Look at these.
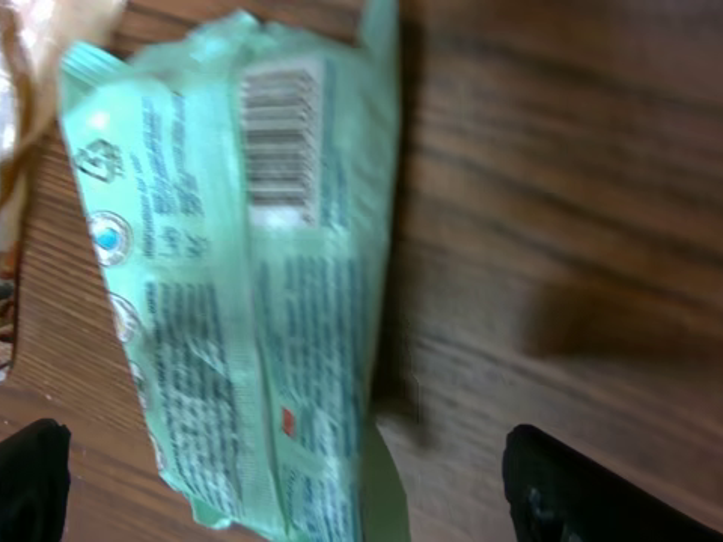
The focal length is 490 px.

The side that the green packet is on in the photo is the left.
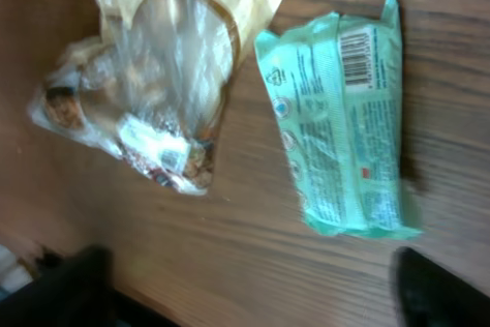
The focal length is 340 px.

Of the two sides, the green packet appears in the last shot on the right.
